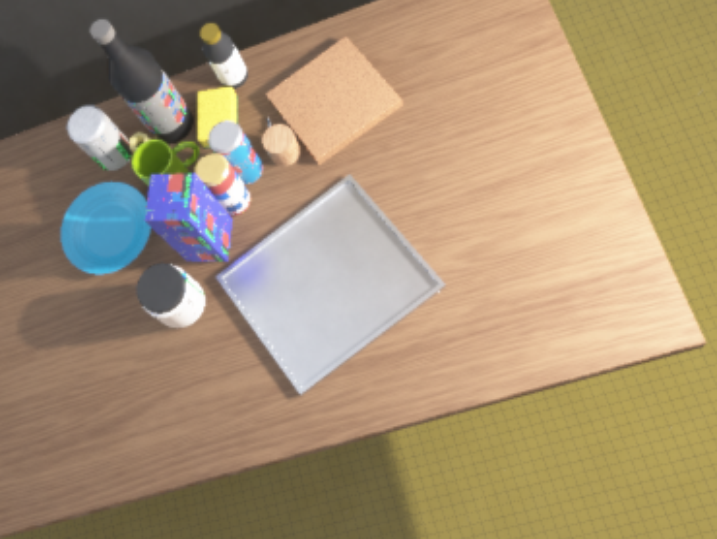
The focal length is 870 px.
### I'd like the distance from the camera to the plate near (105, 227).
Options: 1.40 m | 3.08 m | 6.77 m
1.40 m

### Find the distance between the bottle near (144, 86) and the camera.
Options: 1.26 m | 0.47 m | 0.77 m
1.26 m

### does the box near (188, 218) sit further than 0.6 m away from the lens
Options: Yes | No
Yes

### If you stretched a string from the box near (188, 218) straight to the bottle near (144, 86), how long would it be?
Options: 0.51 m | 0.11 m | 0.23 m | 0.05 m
0.23 m

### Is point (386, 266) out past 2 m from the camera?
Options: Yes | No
No

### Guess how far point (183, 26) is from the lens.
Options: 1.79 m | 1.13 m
1.79 m

